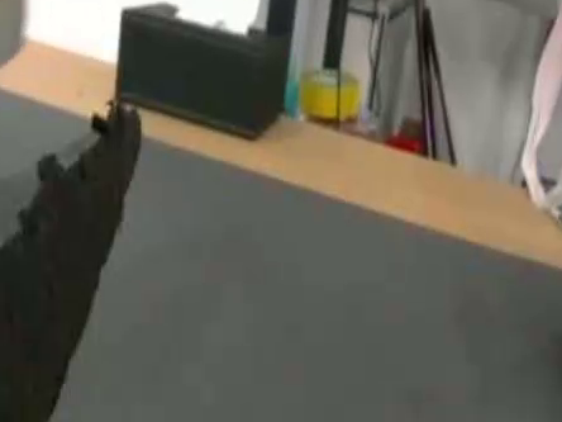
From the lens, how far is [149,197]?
23.54 inches

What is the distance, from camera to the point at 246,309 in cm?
47.2

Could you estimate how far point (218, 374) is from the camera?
40.9cm

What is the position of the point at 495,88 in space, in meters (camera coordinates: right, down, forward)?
(1.093, -0.467, 2.999)

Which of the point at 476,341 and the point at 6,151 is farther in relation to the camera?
the point at 6,151

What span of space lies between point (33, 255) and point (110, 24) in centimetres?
93.1

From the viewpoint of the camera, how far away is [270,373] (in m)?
0.417

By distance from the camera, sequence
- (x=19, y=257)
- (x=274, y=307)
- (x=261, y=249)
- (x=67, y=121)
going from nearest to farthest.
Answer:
1. (x=19, y=257)
2. (x=274, y=307)
3. (x=261, y=249)
4. (x=67, y=121)

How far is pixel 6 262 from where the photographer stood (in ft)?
0.289

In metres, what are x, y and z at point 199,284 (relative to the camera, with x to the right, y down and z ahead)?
(-0.062, 0.042, 0.490)

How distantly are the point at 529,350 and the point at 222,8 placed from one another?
52.0 cm

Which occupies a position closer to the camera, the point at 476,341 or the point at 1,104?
the point at 476,341

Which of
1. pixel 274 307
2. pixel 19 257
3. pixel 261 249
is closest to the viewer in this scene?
pixel 19 257

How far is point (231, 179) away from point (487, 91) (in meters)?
2.631

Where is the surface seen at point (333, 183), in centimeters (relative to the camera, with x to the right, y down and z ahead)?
(6.1, -2.5, 70.5)

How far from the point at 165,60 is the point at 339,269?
0.356m

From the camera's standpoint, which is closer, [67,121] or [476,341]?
[476,341]

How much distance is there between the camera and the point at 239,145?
75.2 cm

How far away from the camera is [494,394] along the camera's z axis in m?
0.435

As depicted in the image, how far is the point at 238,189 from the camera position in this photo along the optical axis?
0.644 meters

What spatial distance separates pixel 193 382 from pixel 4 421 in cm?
31.9

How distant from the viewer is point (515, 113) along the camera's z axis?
2.997m

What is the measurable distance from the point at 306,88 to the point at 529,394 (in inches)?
29.75
